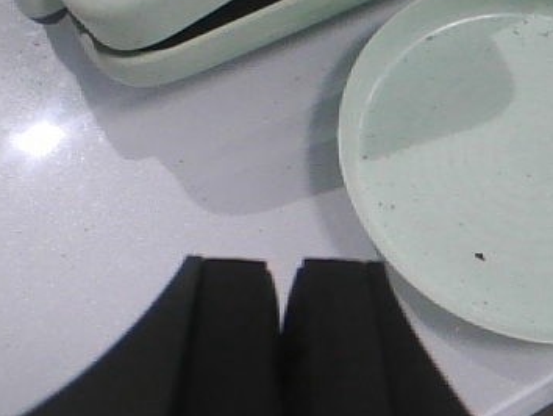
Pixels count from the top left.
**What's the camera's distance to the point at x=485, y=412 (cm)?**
33.3 centimetres

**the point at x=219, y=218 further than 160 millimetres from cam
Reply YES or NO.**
YES

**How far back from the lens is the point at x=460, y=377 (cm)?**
33.7 centimetres

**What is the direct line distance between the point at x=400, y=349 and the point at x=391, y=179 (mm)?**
276 millimetres

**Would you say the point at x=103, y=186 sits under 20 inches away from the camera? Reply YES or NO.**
YES

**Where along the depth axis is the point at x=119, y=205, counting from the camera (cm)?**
36.8 centimetres

